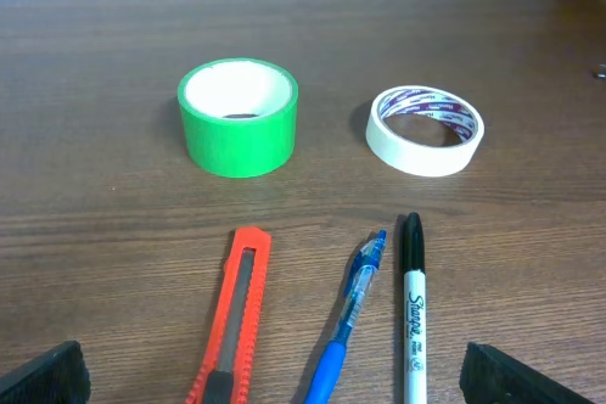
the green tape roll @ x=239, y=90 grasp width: 8.2 cm
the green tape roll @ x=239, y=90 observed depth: 33.6 cm
